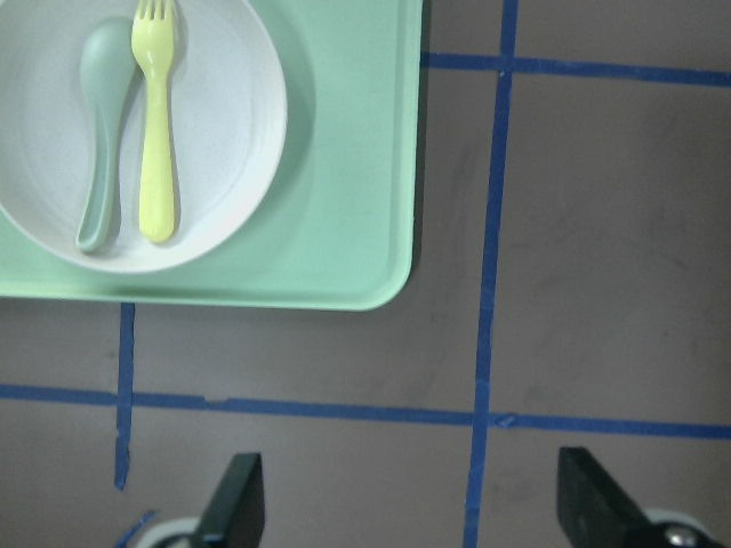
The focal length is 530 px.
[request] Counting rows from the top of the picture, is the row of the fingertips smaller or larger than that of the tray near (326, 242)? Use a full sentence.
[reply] The row number is larger for the fingertips.
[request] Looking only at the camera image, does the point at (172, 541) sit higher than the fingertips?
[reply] No.
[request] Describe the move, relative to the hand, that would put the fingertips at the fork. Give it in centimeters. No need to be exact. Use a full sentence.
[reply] Using the gripper's own axes, the move from the fingertips to the fork is 15 cm left, 18 cm up and 19 cm forward.
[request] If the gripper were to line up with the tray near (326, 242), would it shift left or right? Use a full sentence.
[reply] With the gripper as reference, the tray sits to the left.
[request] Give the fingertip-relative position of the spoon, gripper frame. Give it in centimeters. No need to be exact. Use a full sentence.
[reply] The TCP reaches the spoon after a tool-frame translation of 18 cm left, 17 cm up and 19 cm forward.
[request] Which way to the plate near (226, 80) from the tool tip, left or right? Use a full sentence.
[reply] Measured against the claw, the plate near (226, 80) lies left.
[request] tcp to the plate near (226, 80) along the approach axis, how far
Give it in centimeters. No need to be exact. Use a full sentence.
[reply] The approach depth from the fingertips to the plate near (226, 80) is about 20 cm.
